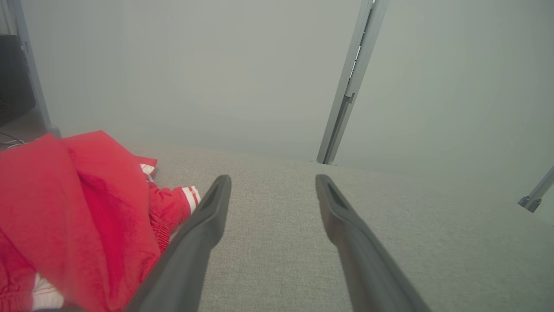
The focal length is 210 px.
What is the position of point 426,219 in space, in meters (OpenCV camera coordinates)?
(0.245, 0.089, 0.346)

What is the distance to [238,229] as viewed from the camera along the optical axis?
0.859 feet

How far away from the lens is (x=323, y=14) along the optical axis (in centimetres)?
60.5

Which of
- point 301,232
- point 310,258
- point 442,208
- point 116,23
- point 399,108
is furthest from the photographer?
point 399,108

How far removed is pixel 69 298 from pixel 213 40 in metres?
0.65

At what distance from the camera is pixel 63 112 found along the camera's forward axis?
25.89 inches

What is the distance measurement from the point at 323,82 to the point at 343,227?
26.86 inches

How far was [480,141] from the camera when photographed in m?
0.79

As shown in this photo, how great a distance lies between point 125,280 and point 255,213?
16.7cm

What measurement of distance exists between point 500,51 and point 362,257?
1005 millimetres

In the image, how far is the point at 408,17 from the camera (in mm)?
621

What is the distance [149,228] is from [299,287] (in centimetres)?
15.1

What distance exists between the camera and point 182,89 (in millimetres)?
657

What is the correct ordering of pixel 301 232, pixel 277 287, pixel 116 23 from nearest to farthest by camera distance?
pixel 277 287, pixel 301 232, pixel 116 23

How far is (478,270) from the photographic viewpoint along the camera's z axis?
26.4 centimetres

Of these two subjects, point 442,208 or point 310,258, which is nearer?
point 310,258

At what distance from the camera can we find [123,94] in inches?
25.51

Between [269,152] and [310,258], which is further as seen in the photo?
[269,152]

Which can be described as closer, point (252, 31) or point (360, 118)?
point (252, 31)

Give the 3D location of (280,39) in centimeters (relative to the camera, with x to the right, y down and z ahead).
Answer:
(0.9, -37.0, 62.0)

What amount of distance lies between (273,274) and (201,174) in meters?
0.20

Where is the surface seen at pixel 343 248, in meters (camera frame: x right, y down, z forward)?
(0.022, 0.028, 0.072)

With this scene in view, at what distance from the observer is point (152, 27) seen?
575 millimetres
